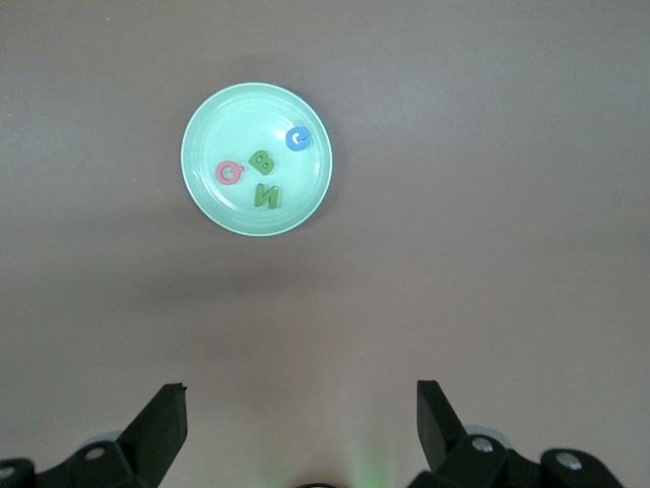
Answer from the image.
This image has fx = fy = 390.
[request] Depth reading at the green plate at x=219, y=128?
[reply] ~524 mm
[request] Distance of the surface at x=152, y=18 from the lens?
[reply] ~495 mm
[request] Is the surface at x=469, y=268 more than 360 mm from where the picture was taken? (yes/no)
[reply] yes
[request] What depth would a depth sensor at the camera report for the surface at x=614, y=208?
[reply] ~568 mm
[request] How far into the scene is the surface at x=108, y=83, counting from the camera?
[reply] ~512 mm
